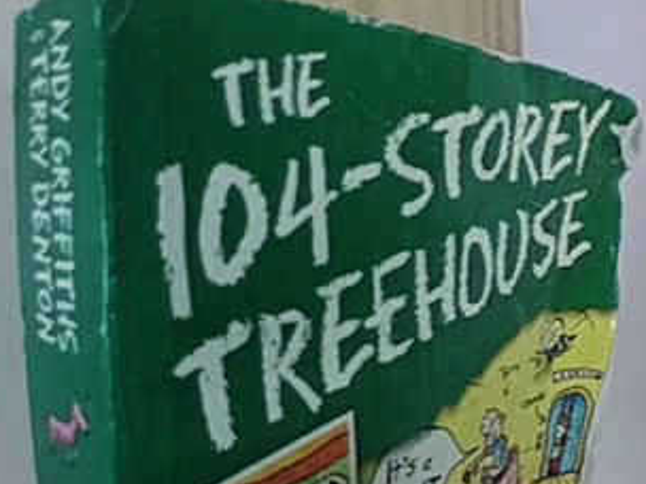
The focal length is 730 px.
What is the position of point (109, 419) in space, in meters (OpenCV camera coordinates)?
(-0.021, 0.018, 0.070)

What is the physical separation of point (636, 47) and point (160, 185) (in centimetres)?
38.4

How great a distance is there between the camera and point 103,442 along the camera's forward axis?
7.0cm

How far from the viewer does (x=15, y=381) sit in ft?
1.103

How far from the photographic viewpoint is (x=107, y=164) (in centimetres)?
6.7

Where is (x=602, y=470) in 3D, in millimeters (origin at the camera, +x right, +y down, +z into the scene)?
(172, 134, 407)

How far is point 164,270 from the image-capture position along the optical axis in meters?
0.072

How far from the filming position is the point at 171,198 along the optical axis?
7.2 centimetres

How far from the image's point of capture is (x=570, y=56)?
407 mm

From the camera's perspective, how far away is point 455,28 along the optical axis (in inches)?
8.87

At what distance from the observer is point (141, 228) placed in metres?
0.070

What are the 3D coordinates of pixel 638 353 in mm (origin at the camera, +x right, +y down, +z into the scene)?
(184, 61, 395)

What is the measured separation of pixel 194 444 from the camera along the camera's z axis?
0.077 meters
